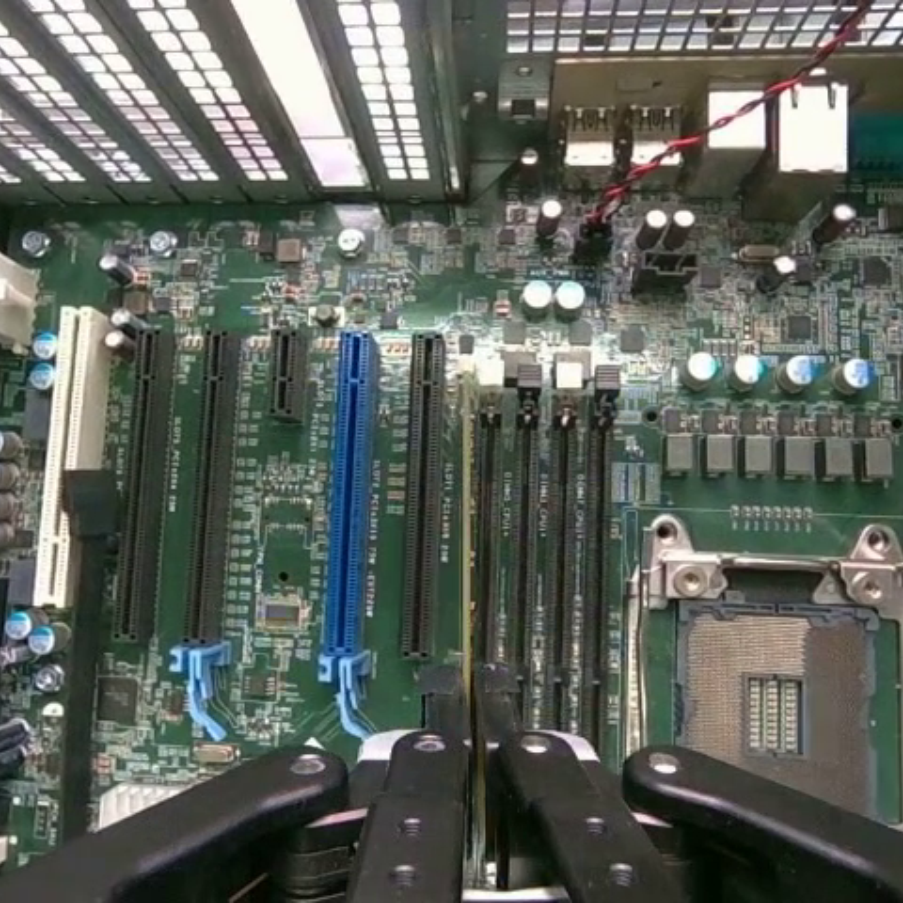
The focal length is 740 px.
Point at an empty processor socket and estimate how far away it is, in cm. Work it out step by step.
Position in the image: (776, 695)
Edge pixels: (684, 707), (870, 711)
Span in the image = √((870 - 684)² + (711 - 707)²) = 186 px
Physical span ≈ 4.8 cm
Depth = focal length · physical span / span in the image = 740 · 4.8 / 186 = 19.1 cm
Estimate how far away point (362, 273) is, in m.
0.220
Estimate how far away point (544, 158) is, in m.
0.216
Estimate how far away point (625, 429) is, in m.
0.208
